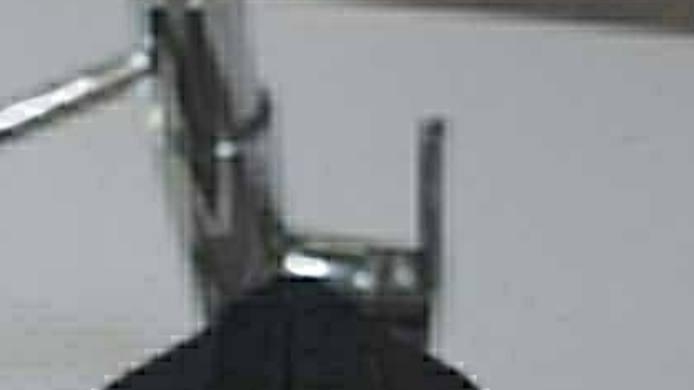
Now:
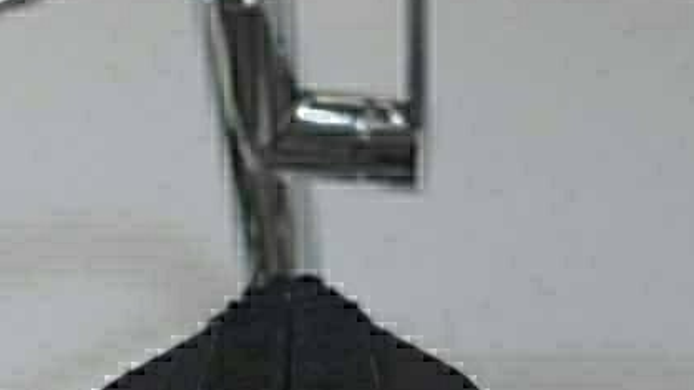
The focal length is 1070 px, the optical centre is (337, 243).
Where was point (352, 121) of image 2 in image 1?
[354, 273]
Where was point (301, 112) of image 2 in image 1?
[291, 259]
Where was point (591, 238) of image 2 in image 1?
[619, 344]
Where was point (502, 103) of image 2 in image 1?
[515, 178]
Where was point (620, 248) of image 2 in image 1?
[651, 357]
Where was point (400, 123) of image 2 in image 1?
[411, 280]
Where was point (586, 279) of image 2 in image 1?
out of view
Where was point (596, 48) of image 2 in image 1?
[619, 112]
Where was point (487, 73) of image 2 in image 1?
[498, 141]
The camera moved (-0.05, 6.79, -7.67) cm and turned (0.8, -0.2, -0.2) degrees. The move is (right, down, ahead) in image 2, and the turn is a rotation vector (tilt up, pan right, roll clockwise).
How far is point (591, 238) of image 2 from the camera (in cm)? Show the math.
Match in image 1: (619, 344)
Lens distortion: small
Without the rotation = (619, 344) rotated by (-0.8, 0.2, 0.2) degrees = (623, 360)
Parallax in y = 360 - 238 = 122 px
Pixels from centre = 360 - 243 = 117 px
Depth = (focal length * move down - pixels from centre * move ahead) / parallax = (1070 * 6.79 - 117 * (-7.67)) / 122 = (7265.3 - (-897.39)) / 122 = 8162.69 / 122 = 66.9 cm
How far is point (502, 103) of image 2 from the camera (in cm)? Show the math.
Match in image 1: (515, 178)
Lens distortion: small
Without the rotation = (515, 178) rotated by (-0.8, 0.2, 0.2) degrees = (519, 194)
Parallax in y = 194 - 103 = 91 px
Pixels from centre = 194 - 243 = -49 px
Depth = (focal length * move down - pixels from centre * move ahead) / parallax = (1070 * 6.79 - (-49) * (-7.67)) / 91 = (7265.3 - 375.83) / 91 = 6889.47 / 91 = 75.7 cm
